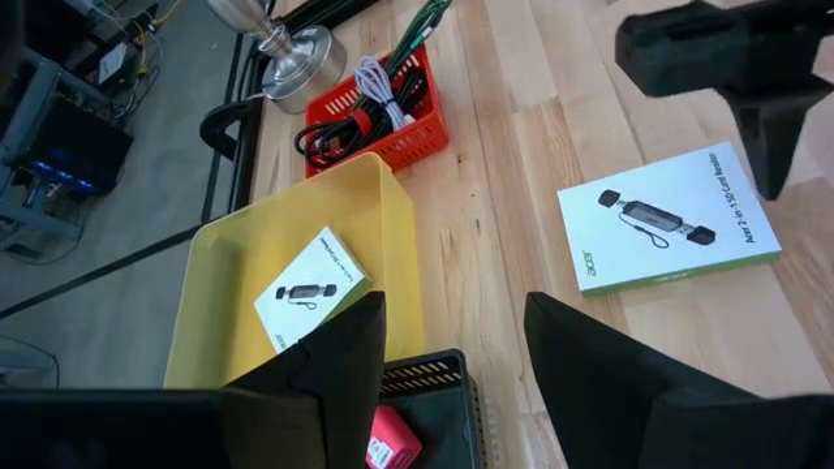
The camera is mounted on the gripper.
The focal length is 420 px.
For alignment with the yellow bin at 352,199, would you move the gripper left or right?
I'm going with left.
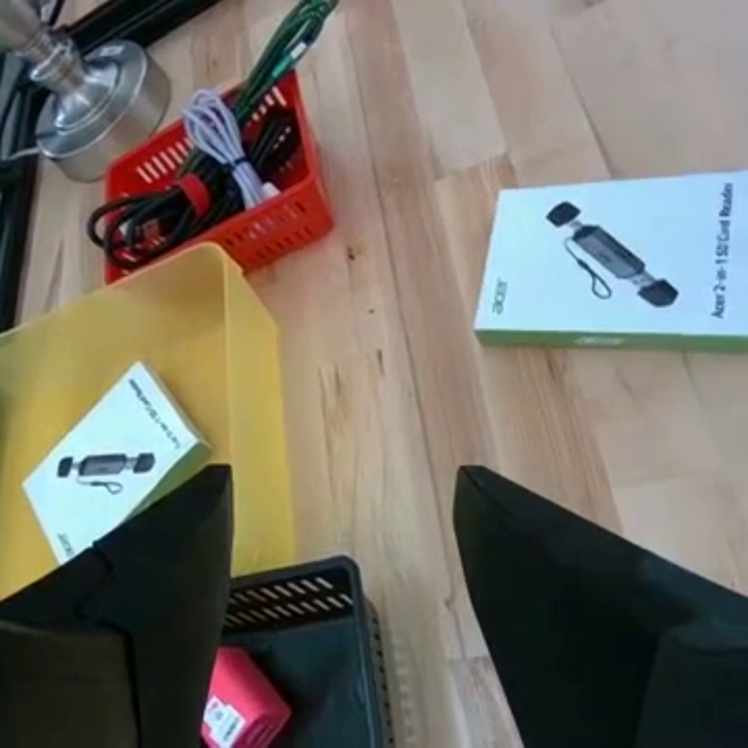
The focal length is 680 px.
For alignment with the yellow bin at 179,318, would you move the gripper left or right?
I'm going with left.
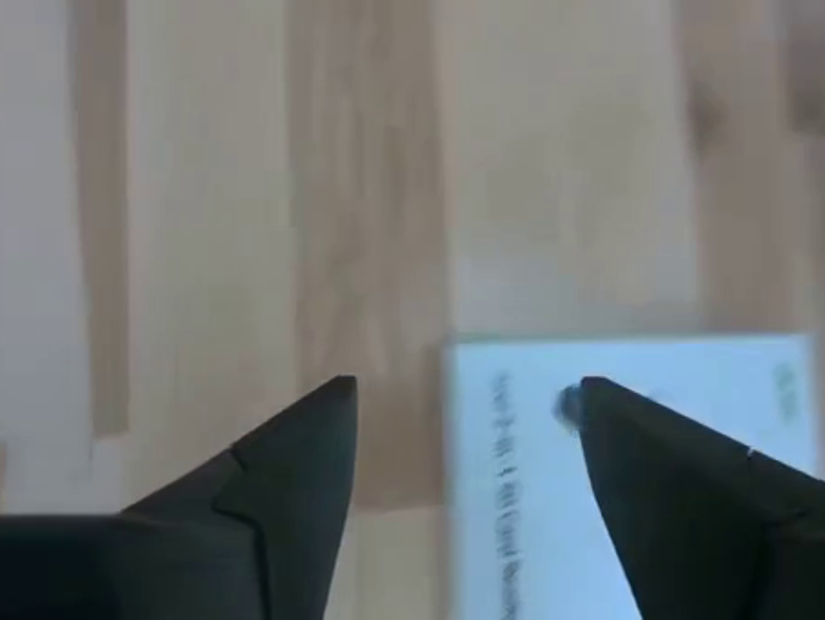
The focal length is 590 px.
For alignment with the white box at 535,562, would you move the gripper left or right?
I'm going with right.
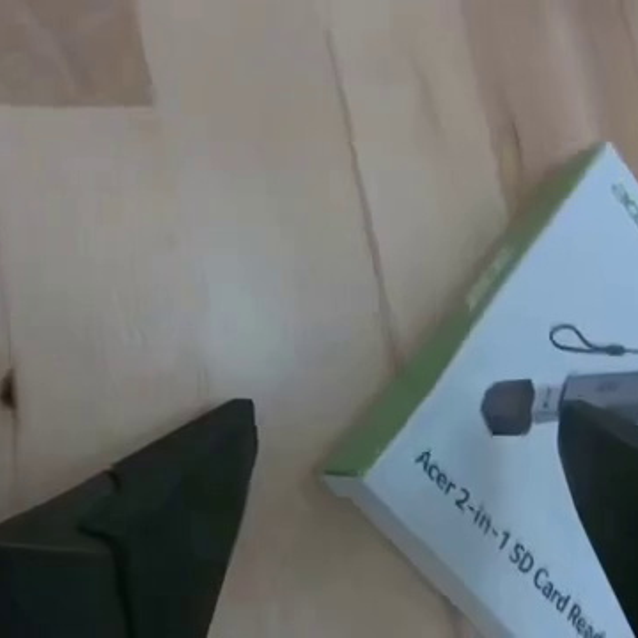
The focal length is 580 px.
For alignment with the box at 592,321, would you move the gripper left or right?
I'm going with right.
